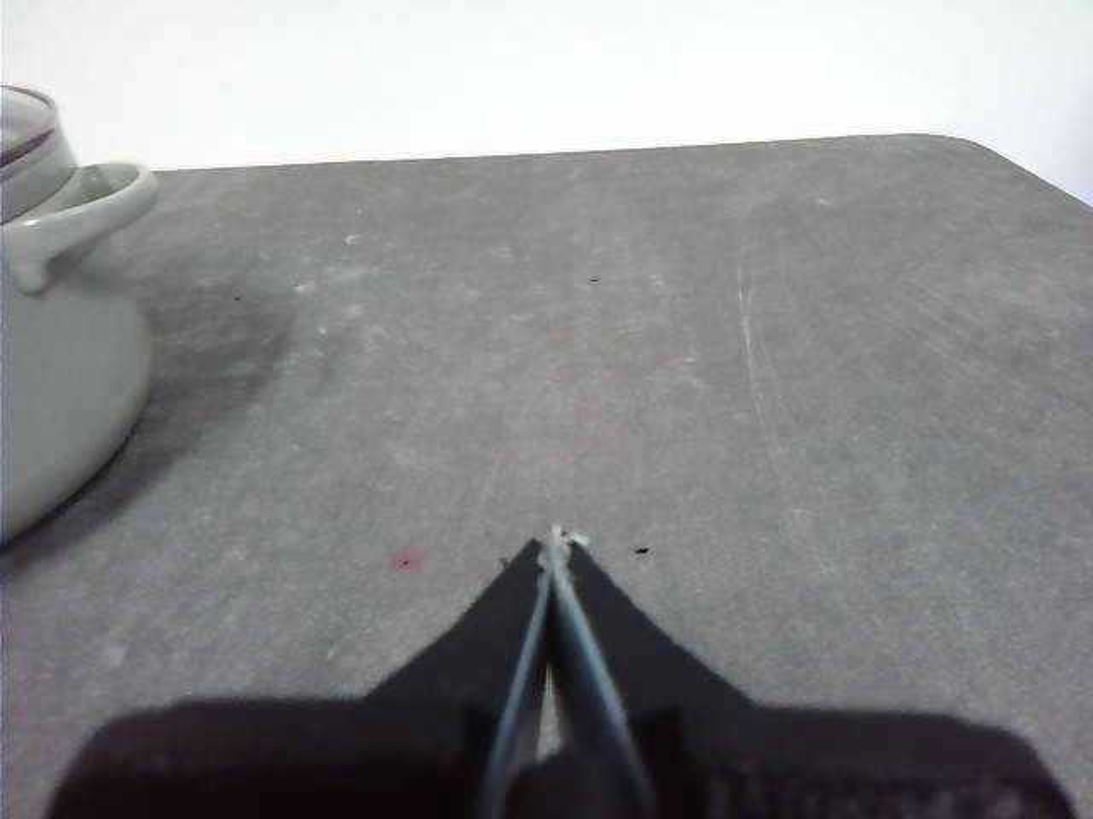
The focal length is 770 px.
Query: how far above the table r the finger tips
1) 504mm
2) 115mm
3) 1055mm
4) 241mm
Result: 2) 115mm
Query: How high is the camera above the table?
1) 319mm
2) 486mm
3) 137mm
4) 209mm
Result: 4) 209mm
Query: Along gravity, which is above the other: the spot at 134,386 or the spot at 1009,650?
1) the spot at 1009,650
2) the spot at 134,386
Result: 2) the spot at 134,386
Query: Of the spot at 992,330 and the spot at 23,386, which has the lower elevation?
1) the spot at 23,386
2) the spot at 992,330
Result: 2) the spot at 992,330
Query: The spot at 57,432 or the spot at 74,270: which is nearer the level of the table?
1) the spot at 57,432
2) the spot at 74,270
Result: 1) the spot at 57,432
